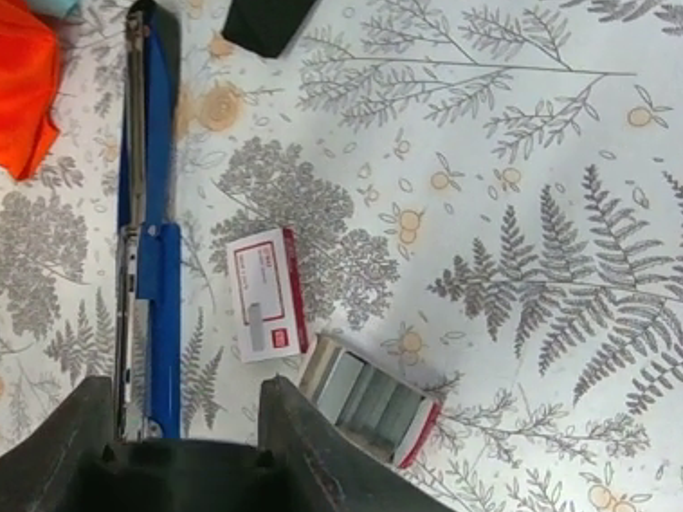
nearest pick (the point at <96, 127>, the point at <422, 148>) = The point at <422, 148>
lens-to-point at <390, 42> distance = 41.2 cm
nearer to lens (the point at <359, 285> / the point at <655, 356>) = The point at <655, 356>
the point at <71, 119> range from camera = 52.5 cm
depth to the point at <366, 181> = 41.2 cm
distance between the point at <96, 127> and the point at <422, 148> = 23.5 cm
